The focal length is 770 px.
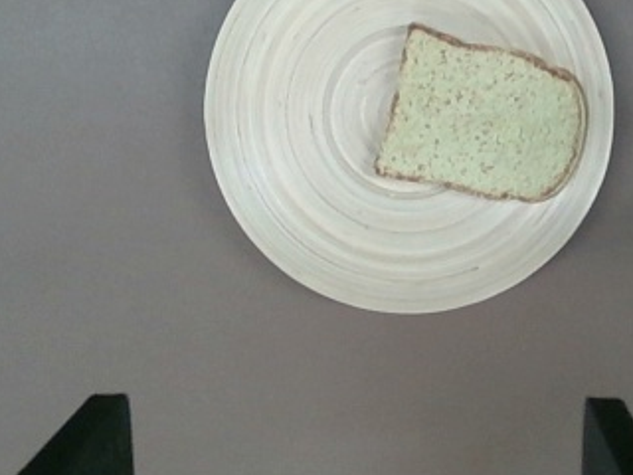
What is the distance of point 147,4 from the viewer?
0.600 meters

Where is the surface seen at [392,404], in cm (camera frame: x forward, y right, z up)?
(65.3, 6.5, -13.8)

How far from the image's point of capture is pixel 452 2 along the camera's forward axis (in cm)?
55.2

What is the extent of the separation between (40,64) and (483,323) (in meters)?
0.411

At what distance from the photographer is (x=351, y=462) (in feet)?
2.195

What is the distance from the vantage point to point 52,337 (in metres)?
0.674

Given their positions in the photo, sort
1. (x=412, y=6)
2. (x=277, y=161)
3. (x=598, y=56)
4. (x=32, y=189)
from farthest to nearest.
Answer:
(x=32, y=189)
(x=277, y=161)
(x=412, y=6)
(x=598, y=56)

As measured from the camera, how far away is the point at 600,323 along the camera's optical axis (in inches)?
24.21

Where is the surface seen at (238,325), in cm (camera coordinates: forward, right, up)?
(65.4, -6.2, -7.1)

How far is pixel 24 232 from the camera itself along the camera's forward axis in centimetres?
65.5

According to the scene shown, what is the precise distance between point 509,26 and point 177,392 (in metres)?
0.403

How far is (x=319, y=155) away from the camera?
1.968ft

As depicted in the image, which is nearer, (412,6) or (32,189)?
(412,6)

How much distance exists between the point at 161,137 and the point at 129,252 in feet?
0.323

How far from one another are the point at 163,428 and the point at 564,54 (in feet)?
1.470

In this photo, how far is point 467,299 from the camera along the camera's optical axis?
1.926 feet

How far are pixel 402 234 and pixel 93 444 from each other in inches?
18.47

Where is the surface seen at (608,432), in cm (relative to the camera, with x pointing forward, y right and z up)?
(13.3, 5.1, -3.4)

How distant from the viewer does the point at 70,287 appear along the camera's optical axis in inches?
26.06

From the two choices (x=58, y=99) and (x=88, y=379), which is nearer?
(x=58, y=99)

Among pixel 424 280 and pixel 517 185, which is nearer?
pixel 517 185

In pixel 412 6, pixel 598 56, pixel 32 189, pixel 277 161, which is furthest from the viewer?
pixel 32 189

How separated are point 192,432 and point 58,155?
255 mm
